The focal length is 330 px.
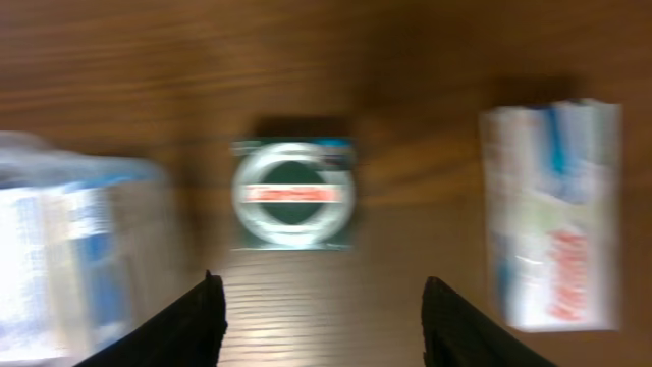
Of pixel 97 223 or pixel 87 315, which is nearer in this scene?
pixel 97 223

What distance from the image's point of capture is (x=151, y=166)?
20.9cm

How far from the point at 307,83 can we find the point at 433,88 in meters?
0.076

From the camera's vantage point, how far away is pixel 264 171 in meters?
0.180

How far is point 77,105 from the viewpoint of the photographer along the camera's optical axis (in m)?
0.208

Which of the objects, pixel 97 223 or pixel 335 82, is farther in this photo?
pixel 335 82

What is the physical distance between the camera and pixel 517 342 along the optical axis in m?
0.061

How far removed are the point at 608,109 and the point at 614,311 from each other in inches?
4.81

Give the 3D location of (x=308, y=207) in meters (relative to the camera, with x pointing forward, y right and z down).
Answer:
(0.180, -0.008, 0.014)

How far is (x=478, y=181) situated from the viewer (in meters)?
0.199

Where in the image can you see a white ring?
(293, 194)

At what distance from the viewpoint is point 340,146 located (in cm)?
17.8

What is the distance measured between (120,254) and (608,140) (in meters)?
0.278

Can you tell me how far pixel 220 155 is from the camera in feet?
0.679

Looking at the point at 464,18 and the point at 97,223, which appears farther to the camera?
the point at 464,18

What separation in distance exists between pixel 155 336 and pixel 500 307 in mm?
207

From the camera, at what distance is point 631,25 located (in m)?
0.187

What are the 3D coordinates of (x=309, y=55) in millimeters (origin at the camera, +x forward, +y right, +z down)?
(199, -8, -76)
